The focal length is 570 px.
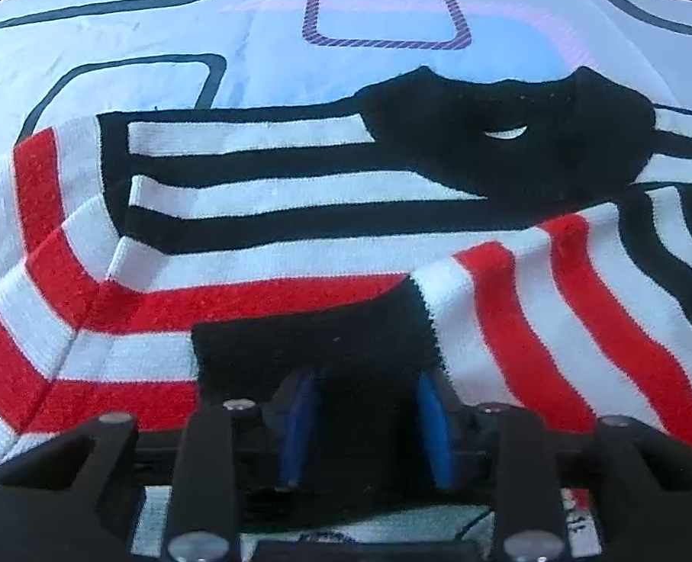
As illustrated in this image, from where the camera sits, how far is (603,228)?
0.646 ft

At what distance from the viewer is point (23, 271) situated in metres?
0.183

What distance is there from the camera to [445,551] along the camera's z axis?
0.202 ft

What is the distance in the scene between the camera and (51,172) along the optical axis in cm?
21.3

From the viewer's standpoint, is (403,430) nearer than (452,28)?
Yes

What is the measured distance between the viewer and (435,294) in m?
0.173

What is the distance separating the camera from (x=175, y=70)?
29.5 centimetres

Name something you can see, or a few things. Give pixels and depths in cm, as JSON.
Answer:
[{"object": "striped sweater", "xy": [305, 221], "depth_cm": 21.1}]

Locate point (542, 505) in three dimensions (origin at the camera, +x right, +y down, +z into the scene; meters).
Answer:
(0.026, 0.030, 0.069)

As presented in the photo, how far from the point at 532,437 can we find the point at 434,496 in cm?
6.1

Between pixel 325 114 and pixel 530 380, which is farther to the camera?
pixel 325 114

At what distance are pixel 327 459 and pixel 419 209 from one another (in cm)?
10.9

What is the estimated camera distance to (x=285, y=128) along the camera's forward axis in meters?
0.250

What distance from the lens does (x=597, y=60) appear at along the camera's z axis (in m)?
0.315

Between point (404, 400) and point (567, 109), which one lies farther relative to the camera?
point (567, 109)

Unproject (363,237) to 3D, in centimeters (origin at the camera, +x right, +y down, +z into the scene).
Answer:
(0.6, -1.6, 20.6)

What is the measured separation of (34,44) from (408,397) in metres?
0.348

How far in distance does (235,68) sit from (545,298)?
0.212 metres
